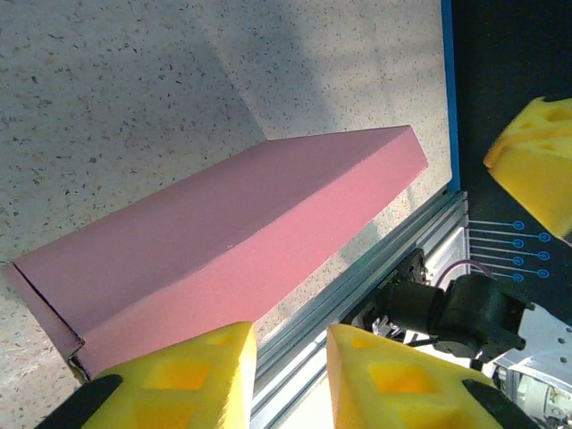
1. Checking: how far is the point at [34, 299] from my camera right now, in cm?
12.7 cm, roughly.
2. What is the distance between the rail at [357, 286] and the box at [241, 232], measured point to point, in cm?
Straight line: 32.5 cm.
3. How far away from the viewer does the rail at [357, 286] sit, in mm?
I'd estimate 426 mm.
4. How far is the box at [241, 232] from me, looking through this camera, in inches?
I'd say 5.1 in.
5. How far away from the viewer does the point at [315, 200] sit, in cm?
Its depth is about 14.7 cm.
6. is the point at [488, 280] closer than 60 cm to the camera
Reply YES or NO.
YES
